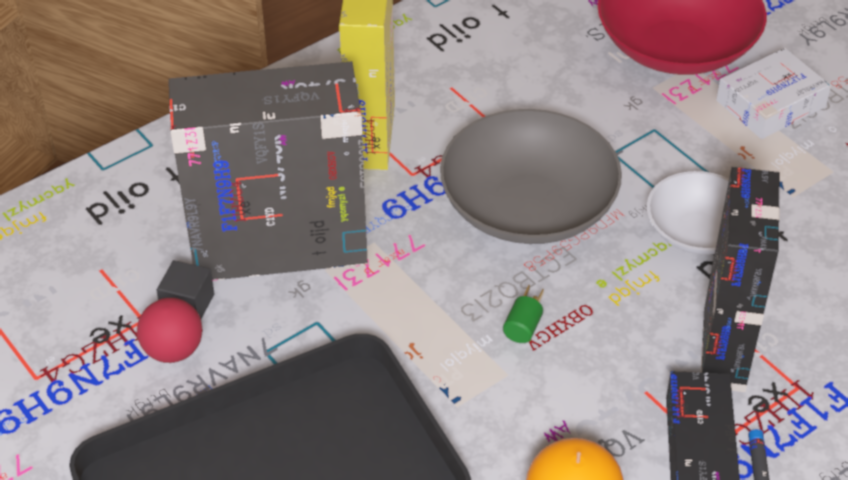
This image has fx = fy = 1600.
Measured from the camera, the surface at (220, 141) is 1.3m away.
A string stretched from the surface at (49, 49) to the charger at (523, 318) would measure 1.3m.
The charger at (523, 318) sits 1.4m from the camera.
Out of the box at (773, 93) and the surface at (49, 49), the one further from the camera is the surface at (49, 49).
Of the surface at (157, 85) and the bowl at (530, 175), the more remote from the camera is the surface at (157, 85).
